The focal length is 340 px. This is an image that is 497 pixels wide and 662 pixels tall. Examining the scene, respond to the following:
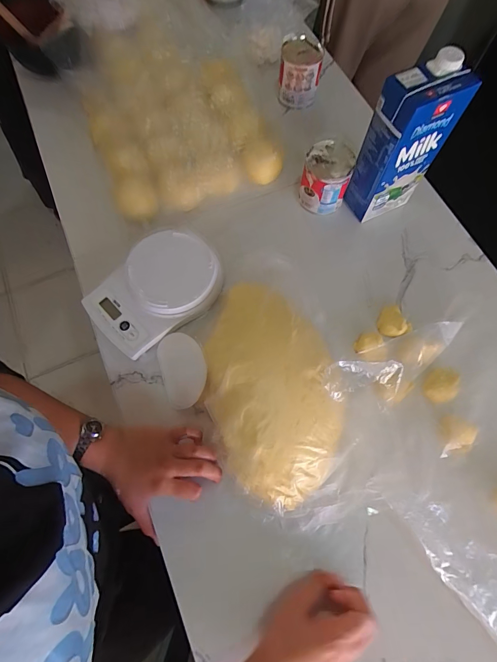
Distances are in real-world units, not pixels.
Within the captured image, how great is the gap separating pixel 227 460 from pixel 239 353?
127 millimetres

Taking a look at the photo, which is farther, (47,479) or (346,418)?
(346,418)

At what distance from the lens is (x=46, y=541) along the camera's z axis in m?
0.208

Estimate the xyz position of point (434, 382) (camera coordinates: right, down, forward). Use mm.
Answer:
(247, 68, 444)

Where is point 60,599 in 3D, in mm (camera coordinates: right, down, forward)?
(-112, 160, 199)

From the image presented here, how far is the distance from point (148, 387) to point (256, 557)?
0.849 ft

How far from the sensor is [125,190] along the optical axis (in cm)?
51.3

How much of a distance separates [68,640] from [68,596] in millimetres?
22

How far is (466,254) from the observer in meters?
0.515

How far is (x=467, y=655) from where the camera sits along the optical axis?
1.184 feet

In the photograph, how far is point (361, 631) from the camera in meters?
0.323

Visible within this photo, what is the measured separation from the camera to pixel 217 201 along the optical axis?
528 millimetres

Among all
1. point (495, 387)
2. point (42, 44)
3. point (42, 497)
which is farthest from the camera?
point (42, 44)

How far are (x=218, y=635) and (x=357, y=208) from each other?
588 mm

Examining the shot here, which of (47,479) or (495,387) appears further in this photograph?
(495,387)

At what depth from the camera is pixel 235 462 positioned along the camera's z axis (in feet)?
1.280

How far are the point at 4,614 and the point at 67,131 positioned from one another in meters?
0.753

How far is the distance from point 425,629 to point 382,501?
0.150 meters

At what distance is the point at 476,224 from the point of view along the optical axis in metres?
1.110

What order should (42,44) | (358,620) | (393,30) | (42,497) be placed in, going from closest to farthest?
(42,497), (358,620), (42,44), (393,30)

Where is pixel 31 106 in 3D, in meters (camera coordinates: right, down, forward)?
(-0.435, -0.451, 0.672)

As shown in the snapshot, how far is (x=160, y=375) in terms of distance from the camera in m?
0.461
